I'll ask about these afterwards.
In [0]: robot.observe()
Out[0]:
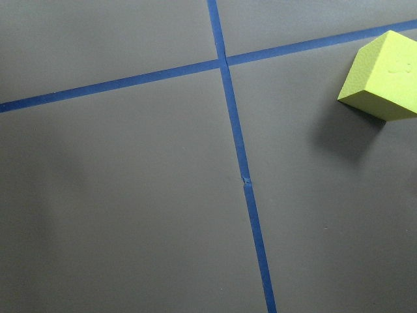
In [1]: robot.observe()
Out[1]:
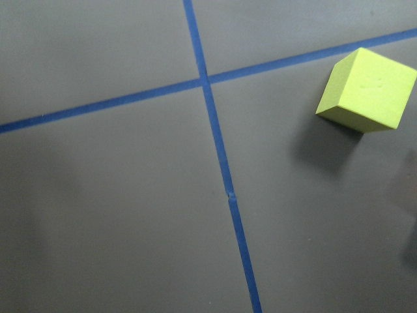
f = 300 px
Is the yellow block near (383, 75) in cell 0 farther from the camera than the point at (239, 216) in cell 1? no
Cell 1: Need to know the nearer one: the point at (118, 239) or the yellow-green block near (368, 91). the yellow-green block near (368, 91)
